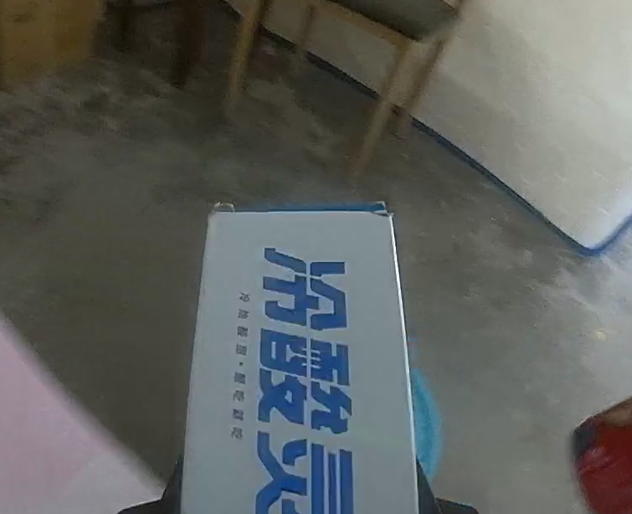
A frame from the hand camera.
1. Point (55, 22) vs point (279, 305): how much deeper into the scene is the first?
0.991 m
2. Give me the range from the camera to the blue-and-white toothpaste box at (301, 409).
0.099 m
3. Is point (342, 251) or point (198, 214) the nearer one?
point (342, 251)
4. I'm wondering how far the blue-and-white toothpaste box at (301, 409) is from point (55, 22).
1.363 m
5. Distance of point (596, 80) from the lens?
1.108 m
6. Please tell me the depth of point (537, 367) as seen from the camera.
1.001 m
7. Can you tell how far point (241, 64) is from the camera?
1.131 m
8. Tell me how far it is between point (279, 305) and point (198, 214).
0.914 m
